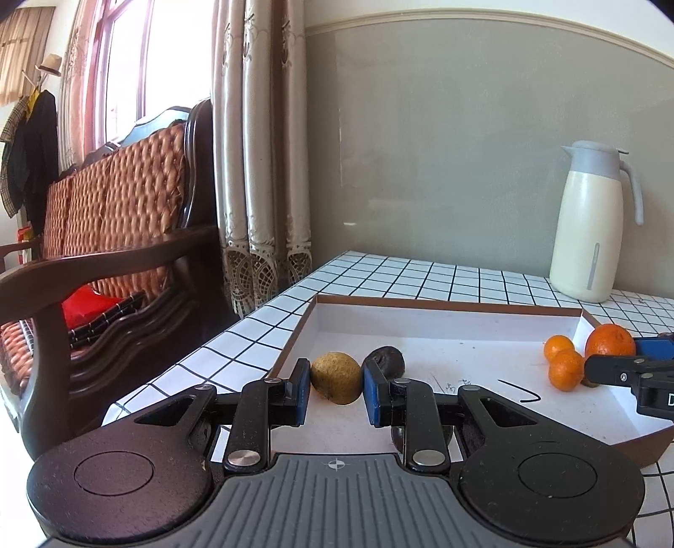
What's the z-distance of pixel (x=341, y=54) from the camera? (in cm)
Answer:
56.9 centimeters
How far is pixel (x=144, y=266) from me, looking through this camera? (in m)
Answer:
0.527 meters
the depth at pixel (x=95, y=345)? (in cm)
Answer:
50.3 centimeters
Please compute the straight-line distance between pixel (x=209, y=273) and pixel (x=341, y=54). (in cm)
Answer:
60.6 centimeters
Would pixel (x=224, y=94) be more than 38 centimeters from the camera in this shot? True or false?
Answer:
True
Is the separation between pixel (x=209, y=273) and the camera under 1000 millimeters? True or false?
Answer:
True
